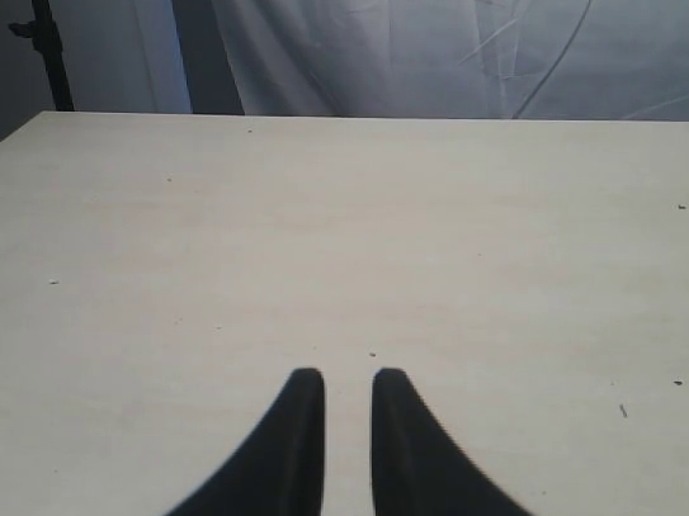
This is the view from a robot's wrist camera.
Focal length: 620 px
**Question:** Depth reading at the spot at (446, 127)? Answer in m.
**Answer:** I'd say 0.652 metres.

**Question:** What's the range from the camera to the spot at (222, 181)? Answer in m.
**Answer:** It's about 0.566 metres away.

**Question:** From the camera's point of view, is the spot at (345, 391) or the spot at (546, 76) farther away?
**Answer:** The spot at (546, 76) is further away.

**Question:** Say whether the spot at (288, 100) sits closer to the lens than the spot at (282, 132) does.
**Answer:** nope

